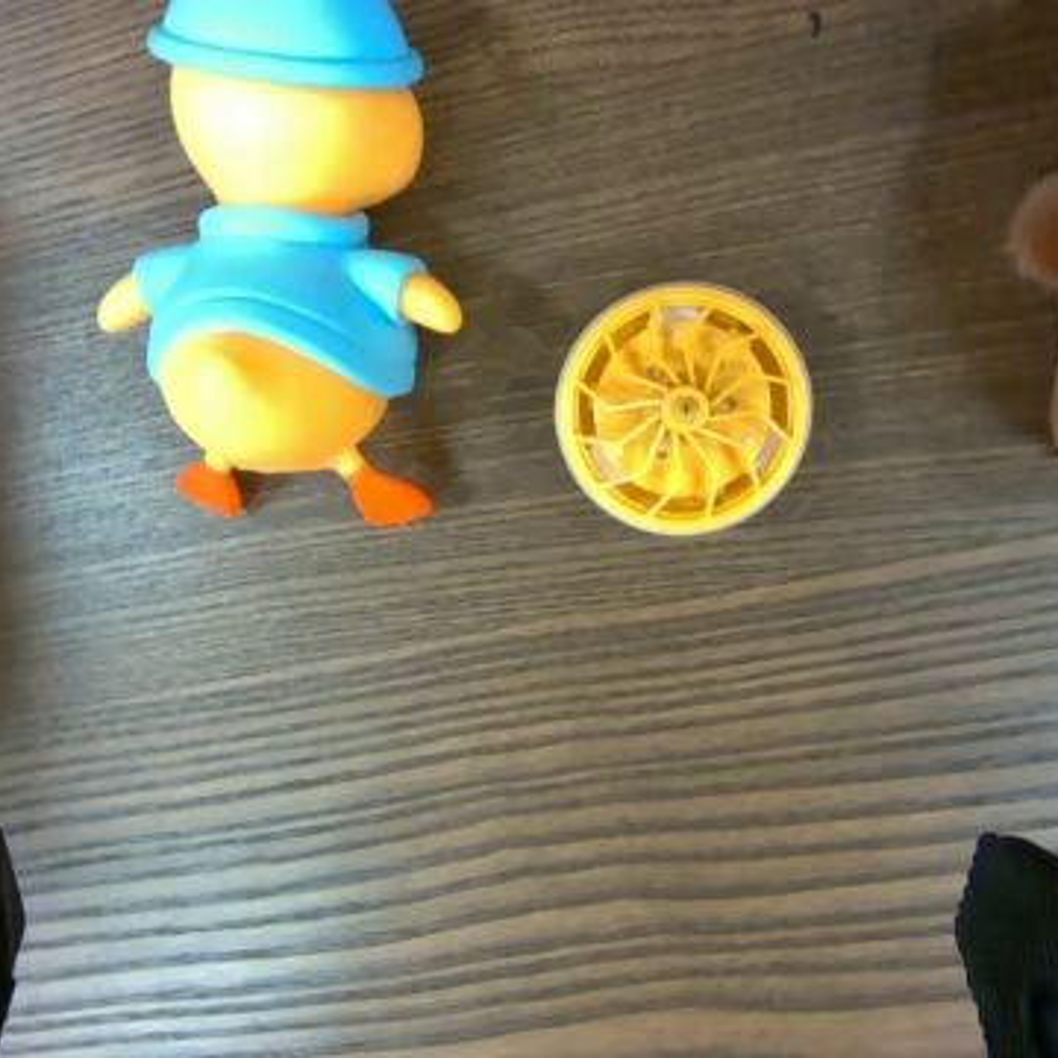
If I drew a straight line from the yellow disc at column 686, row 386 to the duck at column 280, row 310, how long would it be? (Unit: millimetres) 81 millimetres.
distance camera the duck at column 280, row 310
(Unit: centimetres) 18.5 centimetres.
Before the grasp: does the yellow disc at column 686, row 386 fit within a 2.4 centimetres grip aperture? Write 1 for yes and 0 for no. 0
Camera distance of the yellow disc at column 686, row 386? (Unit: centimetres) 19.2 centimetres.
